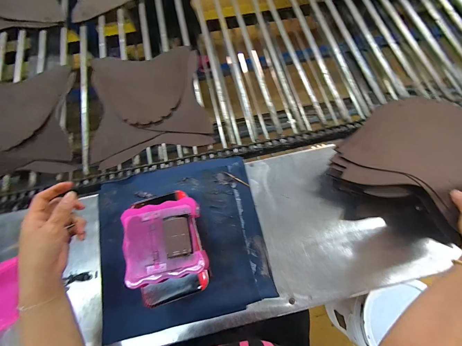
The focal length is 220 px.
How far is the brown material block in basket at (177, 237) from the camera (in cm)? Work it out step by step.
Opposite edges: (173, 216), (179, 256)
Physical span ≈ 5.7 cm
Apparent span = √((179 − 173)² + (256 − 216)²) = 40 px
Depth = focal length × physical span / apparent span = 220 × 5.7 / 40 = 31.4 cm
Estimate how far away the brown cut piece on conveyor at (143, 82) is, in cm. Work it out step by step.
Opposite edges: (91, 81), (192, 81)
Physical span ≈ 26.0 cm
Apparent span = 192 − 91 = 101 px
Depth = focal length × physical span / apparent span = 220 × 26.0 / 101 = 56.6 cm
